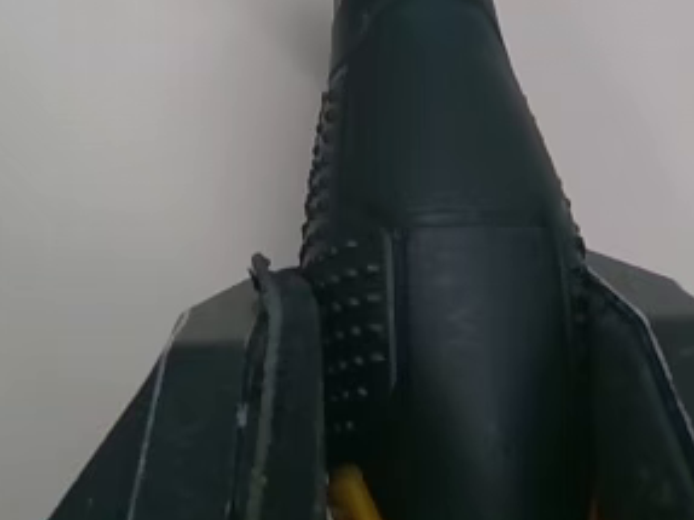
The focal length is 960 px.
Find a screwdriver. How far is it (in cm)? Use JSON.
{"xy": [446, 272], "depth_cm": 8.0}
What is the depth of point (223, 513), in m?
0.061
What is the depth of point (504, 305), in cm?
7.9
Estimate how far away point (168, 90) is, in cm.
12.7
